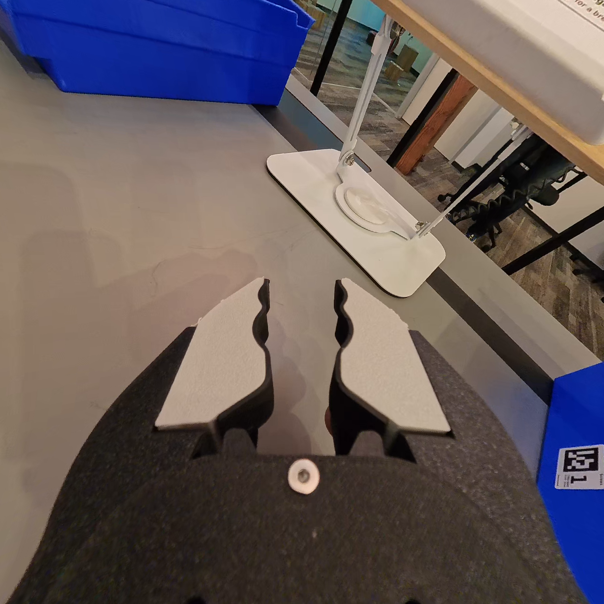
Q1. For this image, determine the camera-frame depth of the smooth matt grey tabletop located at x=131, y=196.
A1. 19.7 cm

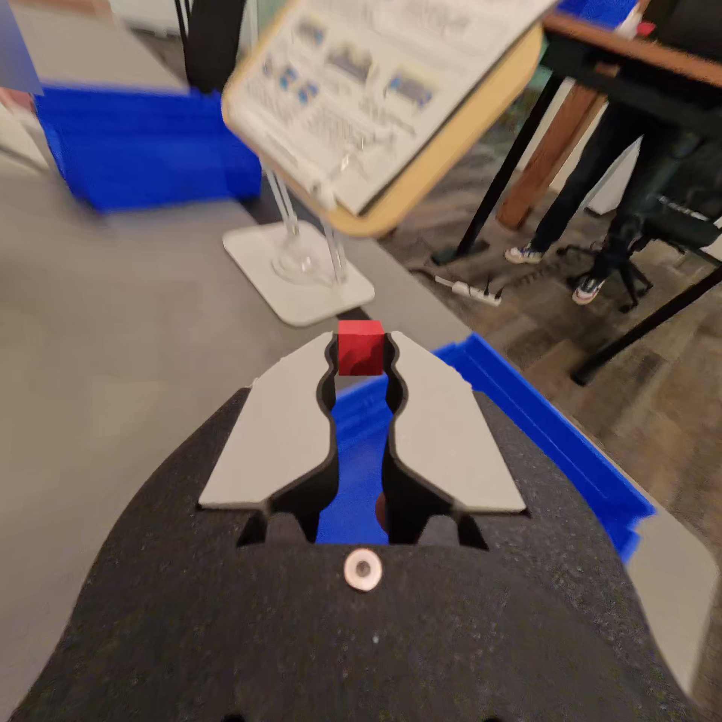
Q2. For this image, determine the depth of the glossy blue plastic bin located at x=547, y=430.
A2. 29.4 cm

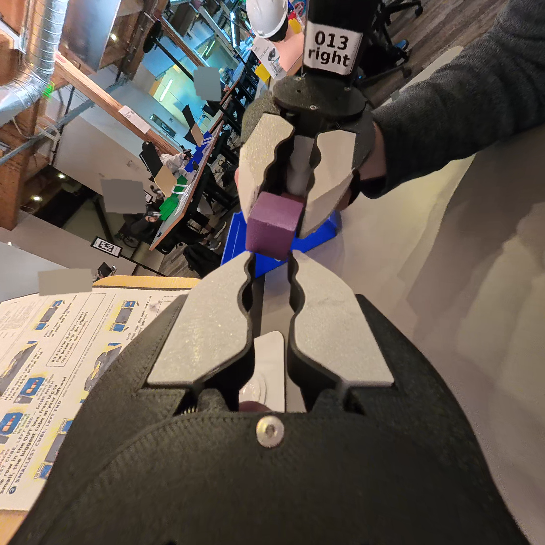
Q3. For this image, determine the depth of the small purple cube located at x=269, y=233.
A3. 11.9 cm

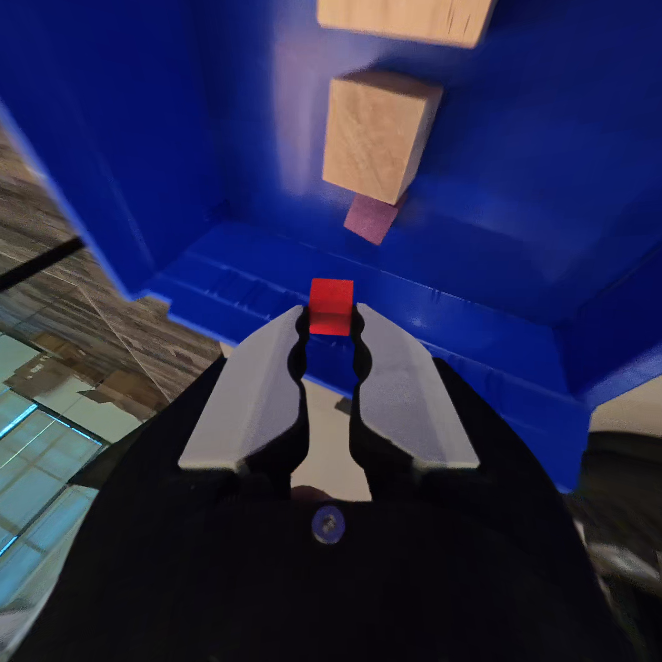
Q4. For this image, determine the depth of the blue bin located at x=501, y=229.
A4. 15.9 cm

